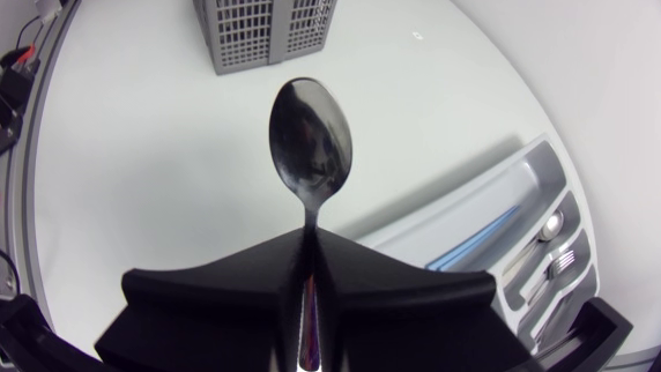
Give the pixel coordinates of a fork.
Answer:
[563, 268]

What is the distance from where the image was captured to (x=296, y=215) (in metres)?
0.231

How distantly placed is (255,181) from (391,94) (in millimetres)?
199

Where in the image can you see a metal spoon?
(311, 143)

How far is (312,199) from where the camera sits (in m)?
0.098

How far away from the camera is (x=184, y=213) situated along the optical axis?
20.7 cm

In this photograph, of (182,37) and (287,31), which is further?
(182,37)

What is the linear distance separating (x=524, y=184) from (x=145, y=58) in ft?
1.845

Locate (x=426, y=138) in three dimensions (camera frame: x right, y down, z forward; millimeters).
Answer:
(117, -56, 299)

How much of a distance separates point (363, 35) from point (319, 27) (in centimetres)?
11.2

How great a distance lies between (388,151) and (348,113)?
0.202 feet

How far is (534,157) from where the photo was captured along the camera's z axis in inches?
12.41

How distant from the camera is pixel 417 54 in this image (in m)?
0.360

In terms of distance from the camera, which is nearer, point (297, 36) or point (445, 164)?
point (297, 36)

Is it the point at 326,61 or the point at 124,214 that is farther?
the point at 326,61

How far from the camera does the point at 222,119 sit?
247 millimetres

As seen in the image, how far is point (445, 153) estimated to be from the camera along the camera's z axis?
0.976 ft

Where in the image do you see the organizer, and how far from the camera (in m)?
(497, 207), 0.288 m

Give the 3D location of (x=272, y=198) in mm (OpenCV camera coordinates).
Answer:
(-52, 11, 231)

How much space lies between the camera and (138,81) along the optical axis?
23.7 centimetres
